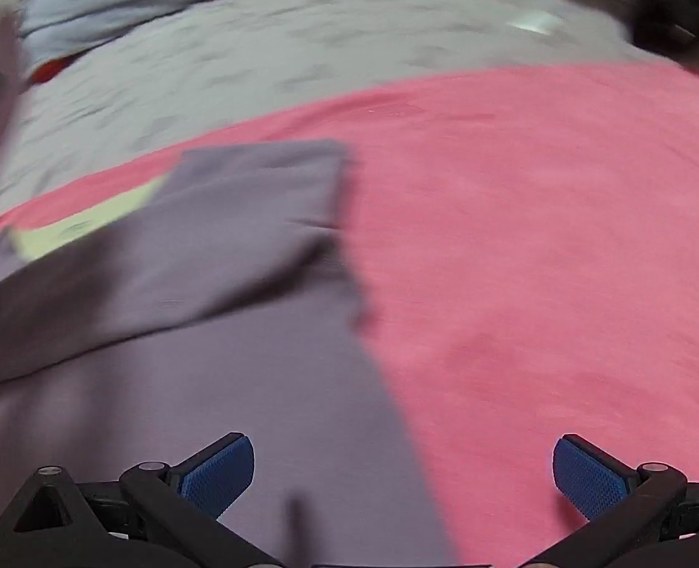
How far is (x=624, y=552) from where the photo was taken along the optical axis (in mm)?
55

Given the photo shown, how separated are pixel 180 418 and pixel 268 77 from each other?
1.254 feet

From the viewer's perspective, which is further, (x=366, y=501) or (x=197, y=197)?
(x=197, y=197)

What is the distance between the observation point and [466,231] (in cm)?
26.7

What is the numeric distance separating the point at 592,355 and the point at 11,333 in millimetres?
362

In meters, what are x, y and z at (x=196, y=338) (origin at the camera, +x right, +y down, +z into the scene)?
(-0.081, 0.027, 0.239)

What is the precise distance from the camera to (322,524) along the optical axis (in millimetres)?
166

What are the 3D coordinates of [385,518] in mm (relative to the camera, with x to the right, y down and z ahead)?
(12, 89, 163)

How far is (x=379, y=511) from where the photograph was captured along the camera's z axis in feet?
0.54

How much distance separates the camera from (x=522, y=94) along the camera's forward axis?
14.66 inches

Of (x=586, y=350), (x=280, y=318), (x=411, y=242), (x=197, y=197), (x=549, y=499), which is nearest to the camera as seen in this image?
(x=549, y=499)

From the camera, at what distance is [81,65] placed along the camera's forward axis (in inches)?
27.25

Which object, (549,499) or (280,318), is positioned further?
(280,318)

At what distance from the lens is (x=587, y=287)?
22.3cm

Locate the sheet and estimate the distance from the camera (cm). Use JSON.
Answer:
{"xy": [332, 33], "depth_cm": 52.3}

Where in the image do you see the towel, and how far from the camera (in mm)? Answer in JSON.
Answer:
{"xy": [615, 272], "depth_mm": 226}

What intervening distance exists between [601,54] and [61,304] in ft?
1.82

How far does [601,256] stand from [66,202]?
1.424ft

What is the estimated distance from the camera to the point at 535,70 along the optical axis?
402mm
